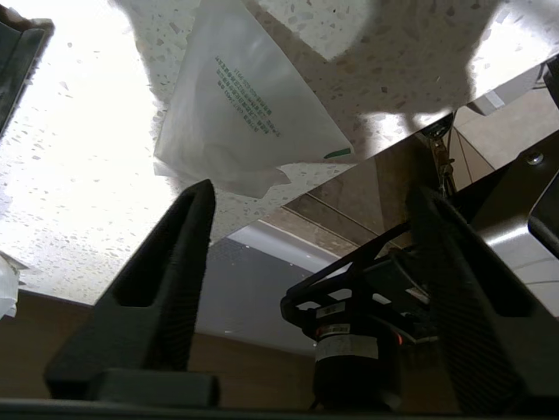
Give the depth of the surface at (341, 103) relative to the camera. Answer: approx. 6.1 in
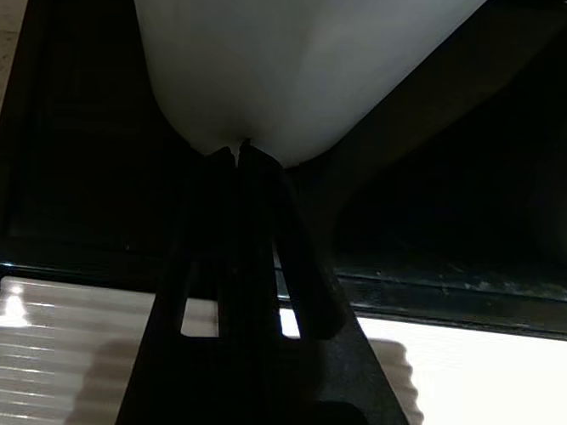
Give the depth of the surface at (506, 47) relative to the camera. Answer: approx. 6.8 in
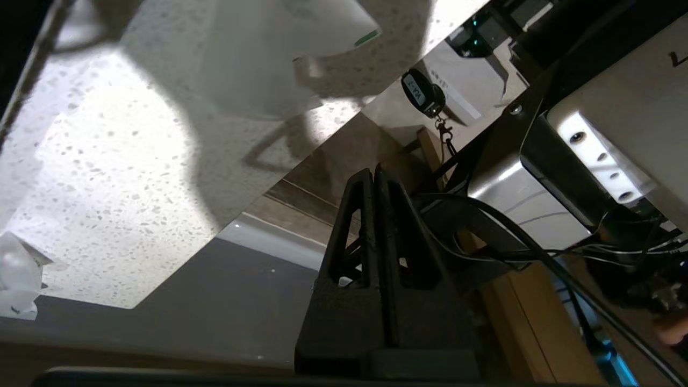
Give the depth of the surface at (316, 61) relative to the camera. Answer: approx. 7.0 in
